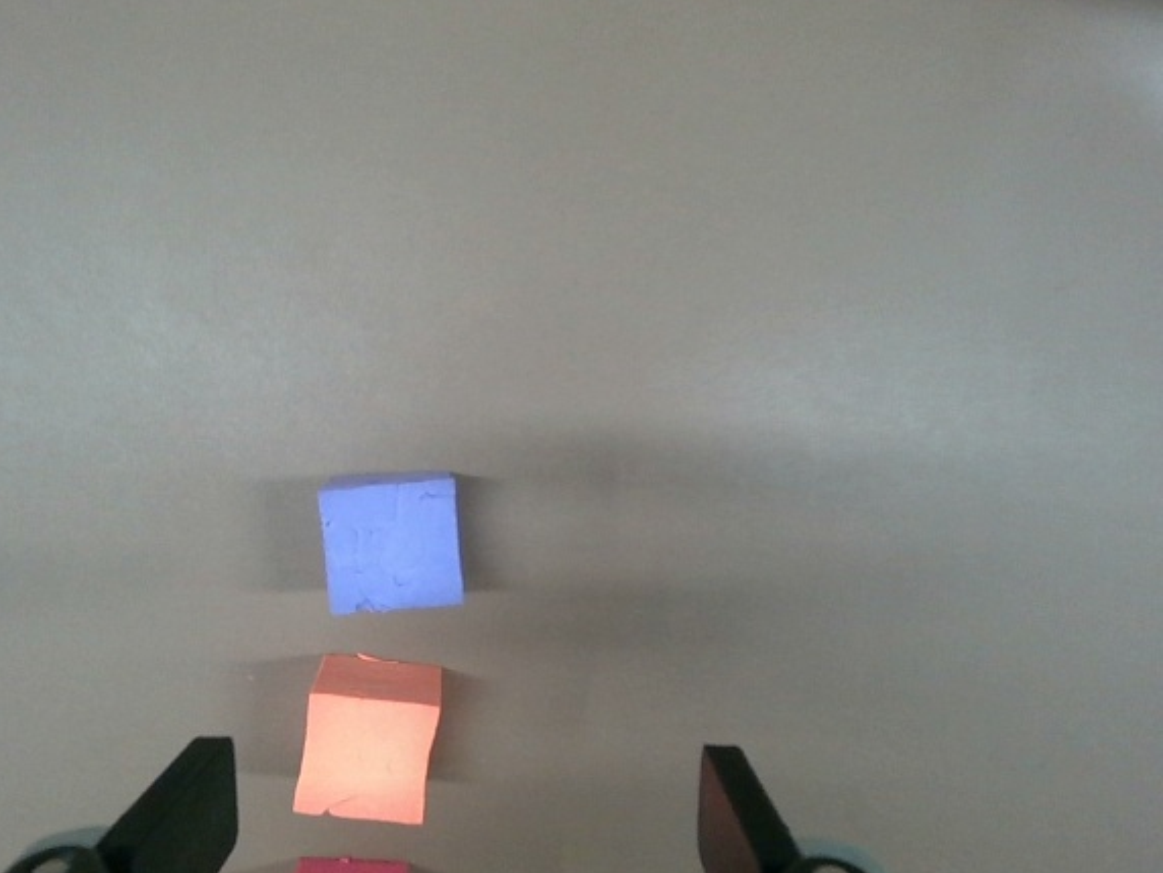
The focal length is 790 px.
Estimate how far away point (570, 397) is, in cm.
42.3
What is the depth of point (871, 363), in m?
0.441
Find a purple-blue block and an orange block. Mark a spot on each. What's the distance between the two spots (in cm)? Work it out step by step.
Purple-blue block: at (387, 524), depth ≈ 36.1 cm
Orange block: at (375, 711), depth ≈ 36.9 cm
Difference in the image plane ≈ 8.8 cm
Depth difference = 36.9 − 36.1 = 0.8 cm
Total distance = √(difference in the image plane² + depth difference²) = √(8.8² + 0.8²) = 8.8 cm
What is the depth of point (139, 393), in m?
0.397
